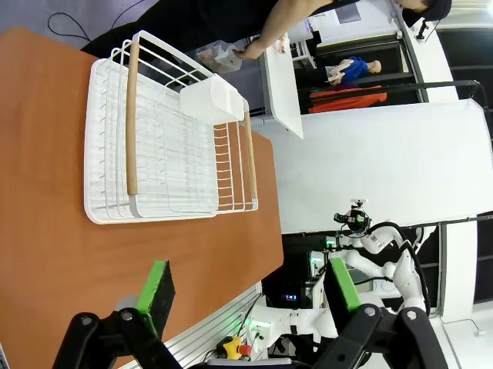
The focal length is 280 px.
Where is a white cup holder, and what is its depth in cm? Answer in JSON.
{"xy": [212, 100], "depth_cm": 58.9}
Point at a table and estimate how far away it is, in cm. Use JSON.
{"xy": [46, 231], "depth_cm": 34.1}
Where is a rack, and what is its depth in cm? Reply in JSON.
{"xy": [166, 138], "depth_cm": 62.4}
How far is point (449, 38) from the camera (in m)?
2.97
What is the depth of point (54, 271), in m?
0.34
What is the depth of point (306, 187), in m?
1.95
